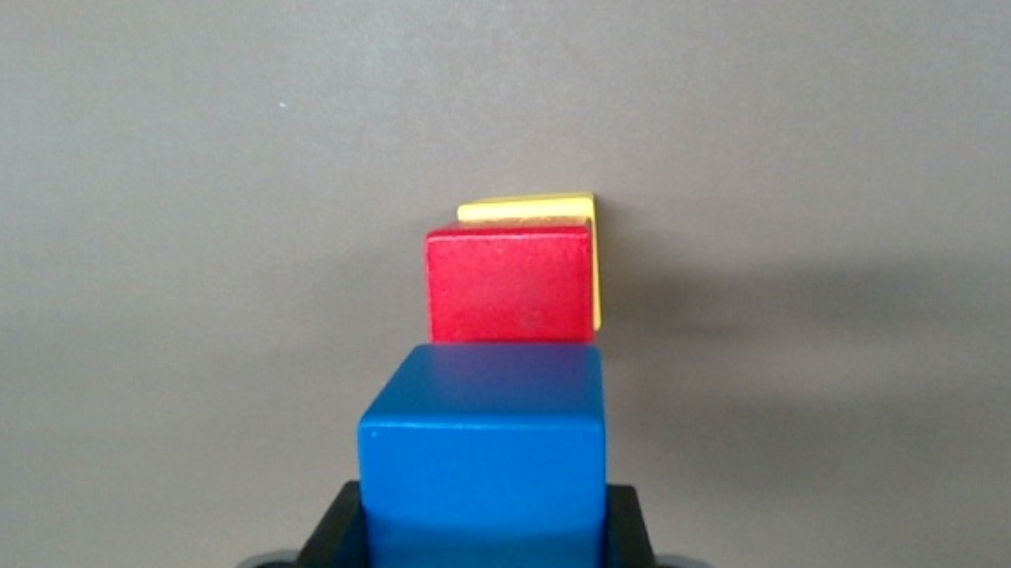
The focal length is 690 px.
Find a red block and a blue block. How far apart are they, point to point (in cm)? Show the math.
Red block: pixel (505, 284), depth ~ 19.2 cm
Blue block: pixel (482, 439), depth ~ 13.6 cm
Difference across the image ~ 3.0 cm
Depth difference = 19.2 - 13.6 = 5.6 cm
Total distance = sqrt(difference across the image**2 + depth difference**2) = sqrt(3.0**2 + 5.6**2) = 6.4 cm
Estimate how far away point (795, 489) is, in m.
0.307
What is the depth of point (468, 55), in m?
0.288
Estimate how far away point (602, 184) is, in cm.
29.2
